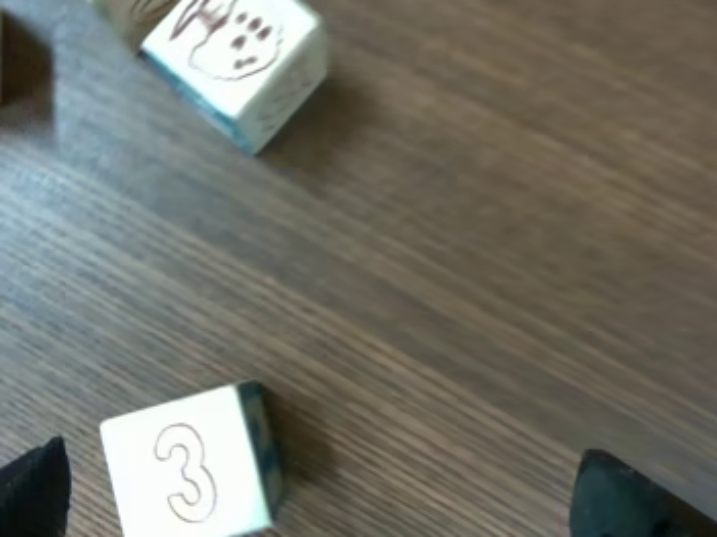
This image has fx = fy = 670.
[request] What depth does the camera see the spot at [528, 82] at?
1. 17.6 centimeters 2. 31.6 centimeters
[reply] 1. 17.6 centimeters
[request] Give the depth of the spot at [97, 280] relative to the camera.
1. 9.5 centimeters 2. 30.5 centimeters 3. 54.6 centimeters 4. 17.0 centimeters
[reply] 4. 17.0 centimeters
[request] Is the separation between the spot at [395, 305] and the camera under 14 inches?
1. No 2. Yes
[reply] 2. Yes
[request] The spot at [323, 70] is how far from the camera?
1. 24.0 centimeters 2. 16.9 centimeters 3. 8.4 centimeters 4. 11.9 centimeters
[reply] 2. 16.9 centimeters
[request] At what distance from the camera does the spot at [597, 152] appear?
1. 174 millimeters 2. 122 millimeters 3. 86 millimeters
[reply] 1. 174 millimeters
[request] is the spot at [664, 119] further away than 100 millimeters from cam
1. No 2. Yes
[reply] 2. Yes
